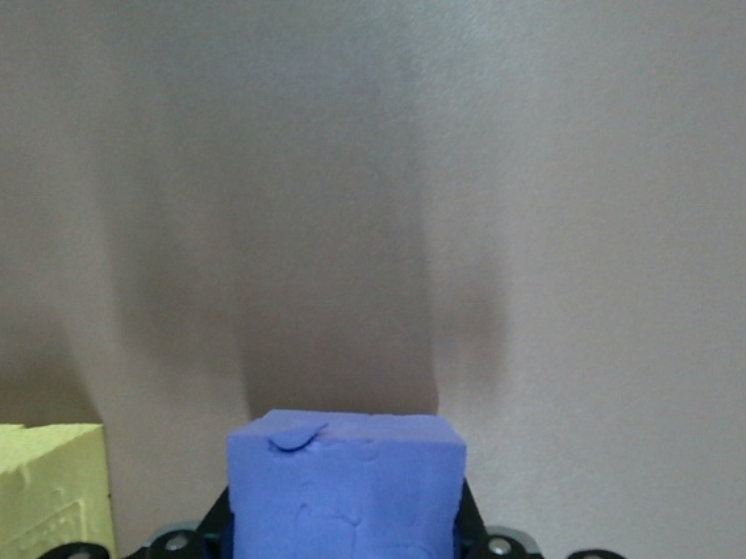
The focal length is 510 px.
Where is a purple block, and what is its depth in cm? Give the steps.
Pixel: (345, 500)
Endpoints: (236, 520), (453, 523)
Apparent size = √((453 - 236)² + (523 - 520)²) = 217 px
True size ≈ 5.4 cm
Distance from the camera = focal length × true size / apparent size = 510 × 5.4 / 217 = 12.7 cm
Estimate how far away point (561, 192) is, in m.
0.182
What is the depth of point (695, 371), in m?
0.186
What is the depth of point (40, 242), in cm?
19.4
